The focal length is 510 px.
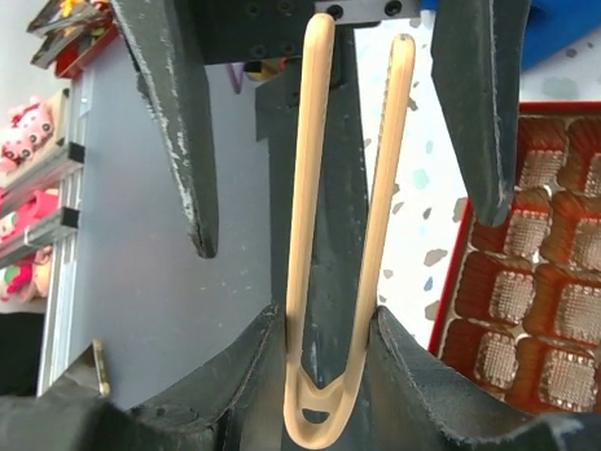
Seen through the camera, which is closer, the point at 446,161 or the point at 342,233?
the point at 446,161

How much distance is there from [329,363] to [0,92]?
236.5 cm

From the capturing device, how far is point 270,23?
0.550 feet

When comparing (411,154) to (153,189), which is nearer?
(411,154)

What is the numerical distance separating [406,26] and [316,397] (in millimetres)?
388

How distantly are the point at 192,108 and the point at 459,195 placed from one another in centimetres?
29.3

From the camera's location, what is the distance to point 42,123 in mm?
1966

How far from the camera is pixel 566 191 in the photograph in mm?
297

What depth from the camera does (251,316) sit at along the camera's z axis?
492 mm

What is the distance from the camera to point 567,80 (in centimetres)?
34.4

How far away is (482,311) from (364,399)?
12.4 cm

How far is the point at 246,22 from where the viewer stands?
0.167 meters

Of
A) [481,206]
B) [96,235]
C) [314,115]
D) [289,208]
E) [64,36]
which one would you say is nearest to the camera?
[314,115]

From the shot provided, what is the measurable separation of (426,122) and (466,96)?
0.296 m

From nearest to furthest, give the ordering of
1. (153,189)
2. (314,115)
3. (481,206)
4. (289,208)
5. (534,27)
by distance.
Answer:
(314,115), (481,206), (534,27), (289,208), (153,189)

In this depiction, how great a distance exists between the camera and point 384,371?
0.338ft

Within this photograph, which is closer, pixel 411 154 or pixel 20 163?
pixel 411 154

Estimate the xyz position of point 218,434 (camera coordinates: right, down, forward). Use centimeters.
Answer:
(-1.0, 2.5, 6.0)

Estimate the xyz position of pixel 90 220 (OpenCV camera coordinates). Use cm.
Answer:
(-31.1, -0.6, 77.5)

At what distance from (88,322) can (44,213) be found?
250mm

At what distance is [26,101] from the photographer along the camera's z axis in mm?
2316

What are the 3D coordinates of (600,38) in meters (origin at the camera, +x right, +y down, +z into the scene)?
(0.203, -0.127, 0.337)

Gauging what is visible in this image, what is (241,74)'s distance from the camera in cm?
59.7
